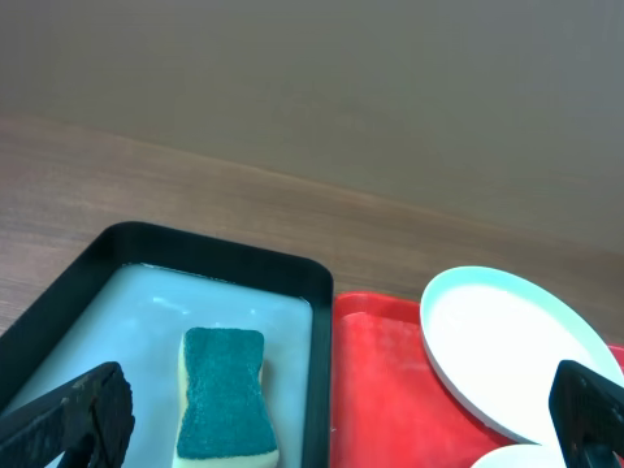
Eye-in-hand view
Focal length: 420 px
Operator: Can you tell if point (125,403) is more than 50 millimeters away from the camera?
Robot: Yes
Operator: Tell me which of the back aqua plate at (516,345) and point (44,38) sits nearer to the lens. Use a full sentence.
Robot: Looking at the back aqua plate at (516,345) and point (44,38), the camera sits closer to the back aqua plate at (516,345).
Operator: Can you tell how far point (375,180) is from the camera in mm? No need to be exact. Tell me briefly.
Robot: The camera depth at point (375,180) is 622 millimeters.
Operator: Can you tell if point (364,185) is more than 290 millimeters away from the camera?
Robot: Yes
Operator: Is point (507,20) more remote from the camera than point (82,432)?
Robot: Yes
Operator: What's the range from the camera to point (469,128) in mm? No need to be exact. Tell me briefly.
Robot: Measured from the camera, point (469,128) is 569 millimeters away.
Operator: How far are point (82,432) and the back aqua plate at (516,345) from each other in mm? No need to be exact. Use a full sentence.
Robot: In the real scene, point (82,432) and the back aqua plate at (516,345) are separated by 392 millimeters, point to point.
